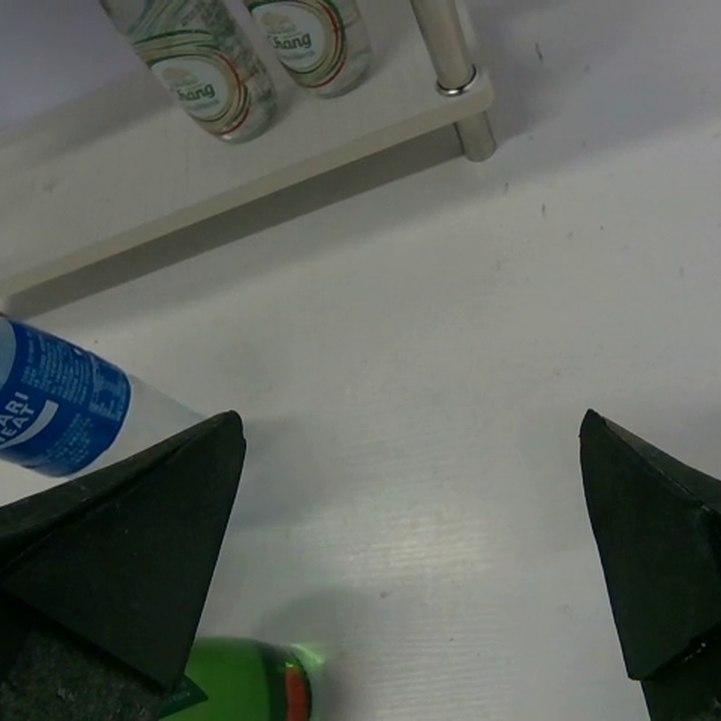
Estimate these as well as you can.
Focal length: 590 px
side shift to align with the blue-capped bottle at 29,398	left by 7 in
left or right the green bottle at 239,679	left
gripper tip distance to the shelf leg at 439,30	11 in
